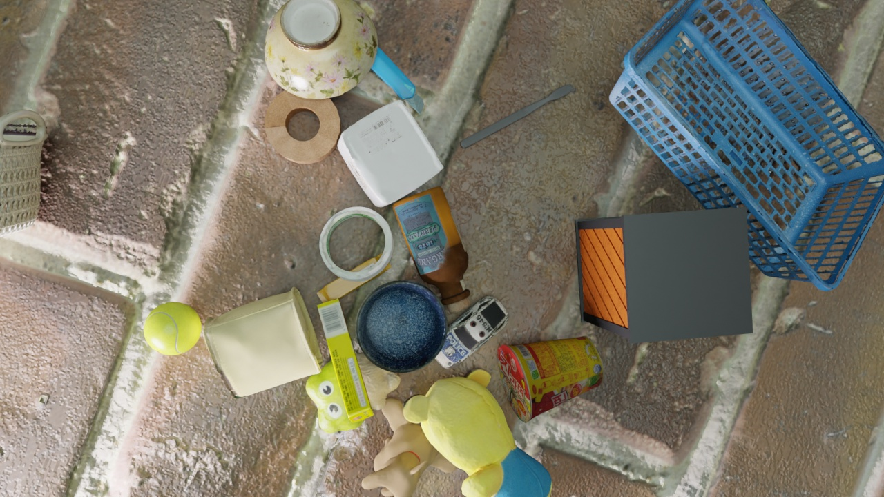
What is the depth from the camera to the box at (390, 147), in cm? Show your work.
Edge pixels: (364, 116), (412, 192)
Actual span parallel to the image plane ≈ 11.4 cm
Span in pixels = √((412 - 364)² + (192 - 116)²) = 90 px
Focal length ≈ 630 px
Distance from the camera = focal length × actual span / span in pixels = 630 × 11.4 / 90 = 79.8 cm
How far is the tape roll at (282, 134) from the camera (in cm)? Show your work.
Edge pixels: (264, 127), (340, 127)
Actual span parallel to the image plane ≈ 9.7 cm
Span in pixels = 340 - 264 = 76 px
Distance from the camera = focal length × actual span / span in pixels = 630 × 9.7 / 76 = 80.4 cm
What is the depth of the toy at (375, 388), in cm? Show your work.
Edge pixels: (324, 432), (394, 373)
Actual span parallel to the image plane ≈ 11.7 cm
Span in pixels = √((394 - 324)² + (432 - 373)²) = 92 px
Distance from the camera = focal length × actual span / span in pixels = 630 × 11.7 / 92 = 80.1 cm
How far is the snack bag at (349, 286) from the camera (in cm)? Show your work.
Edge pixels: (322, 302), (388, 262)
Actual span parallel to the image plane ≈ 9.9 cm
Span in pixels = √((388 - 322)² + (302 - 262)²) = 77 px
Distance from the camera = focal length × actual span / span in pixels = 630 × 9.9 / 77 = 81.0 cm
